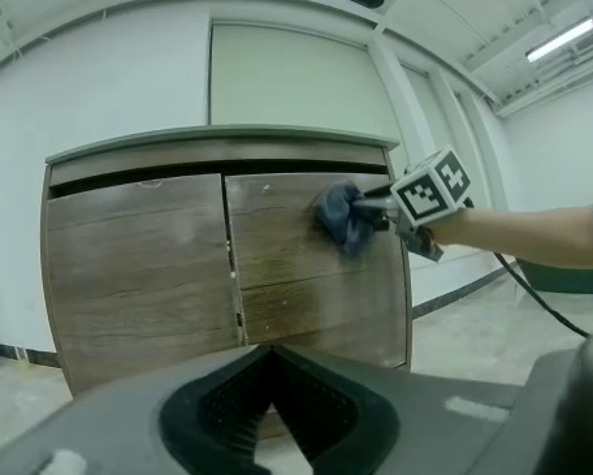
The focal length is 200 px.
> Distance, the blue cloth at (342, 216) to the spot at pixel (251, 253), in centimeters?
Around 17.1 centimeters, point to point.
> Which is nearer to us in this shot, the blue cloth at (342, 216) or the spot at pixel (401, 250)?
The nearer one is the blue cloth at (342, 216).
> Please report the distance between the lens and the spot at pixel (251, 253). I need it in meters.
Roughly 0.317 meters.
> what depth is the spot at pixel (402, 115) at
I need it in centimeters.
Estimated at 144.5 centimeters.
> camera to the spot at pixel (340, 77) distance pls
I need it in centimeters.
The spot at pixel (340, 77) sits about 137.8 centimeters away.
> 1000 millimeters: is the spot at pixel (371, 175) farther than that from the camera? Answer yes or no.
no
